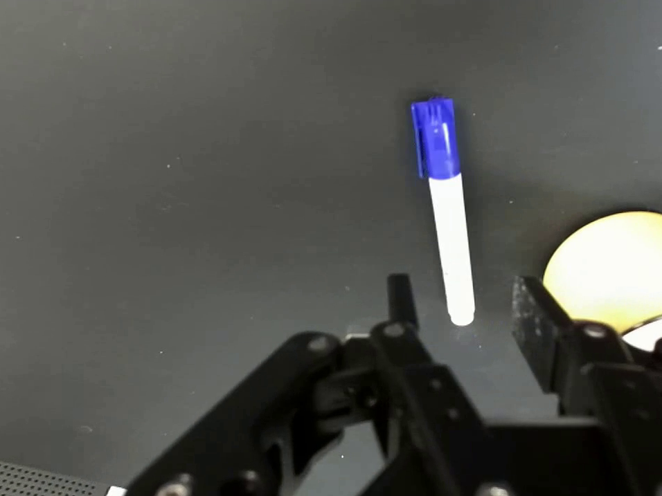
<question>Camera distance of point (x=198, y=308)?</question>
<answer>33.5cm.</answer>
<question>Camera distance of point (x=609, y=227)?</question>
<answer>25.2cm.</answer>
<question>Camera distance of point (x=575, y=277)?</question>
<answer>24.8cm.</answer>
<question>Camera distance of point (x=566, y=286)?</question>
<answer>25.3cm.</answer>
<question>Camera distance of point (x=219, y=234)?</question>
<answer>29.9cm.</answer>
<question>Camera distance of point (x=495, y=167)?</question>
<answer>25.5cm.</answer>
